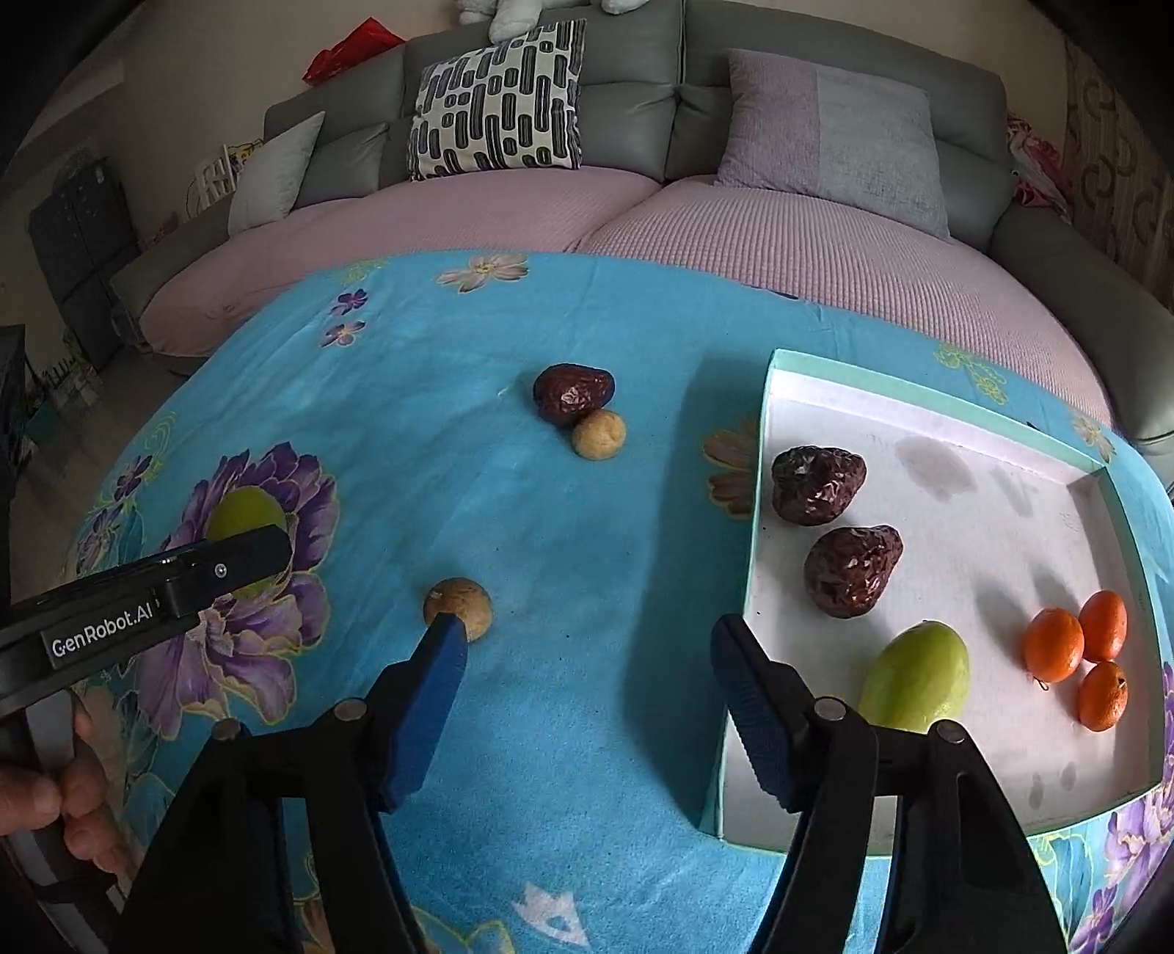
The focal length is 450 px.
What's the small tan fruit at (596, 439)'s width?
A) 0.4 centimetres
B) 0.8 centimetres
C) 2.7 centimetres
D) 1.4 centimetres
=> C) 2.7 centimetres
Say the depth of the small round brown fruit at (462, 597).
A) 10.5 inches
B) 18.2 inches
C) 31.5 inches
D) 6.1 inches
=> D) 6.1 inches
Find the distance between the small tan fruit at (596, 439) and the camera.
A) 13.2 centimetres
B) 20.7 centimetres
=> B) 20.7 centimetres
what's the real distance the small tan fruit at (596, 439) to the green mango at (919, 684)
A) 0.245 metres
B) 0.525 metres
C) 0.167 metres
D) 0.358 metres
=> C) 0.167 metres
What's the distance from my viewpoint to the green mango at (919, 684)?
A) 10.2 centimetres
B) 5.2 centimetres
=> A) 10.2 centimetres
